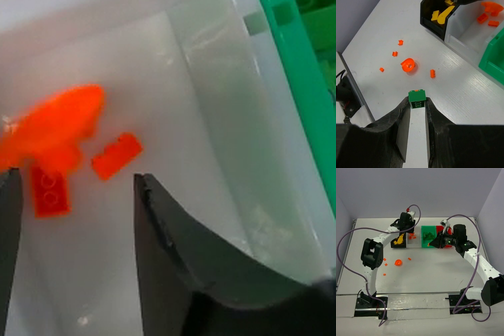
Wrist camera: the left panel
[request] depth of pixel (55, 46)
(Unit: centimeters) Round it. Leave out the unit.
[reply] 23
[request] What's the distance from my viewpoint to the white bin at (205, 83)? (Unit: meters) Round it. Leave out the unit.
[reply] 0.23
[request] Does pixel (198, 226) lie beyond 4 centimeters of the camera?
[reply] yes
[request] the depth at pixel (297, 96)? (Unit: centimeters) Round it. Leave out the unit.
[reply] 18
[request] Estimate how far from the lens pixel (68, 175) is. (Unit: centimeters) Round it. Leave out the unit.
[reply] 24
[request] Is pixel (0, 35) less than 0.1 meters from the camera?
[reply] no
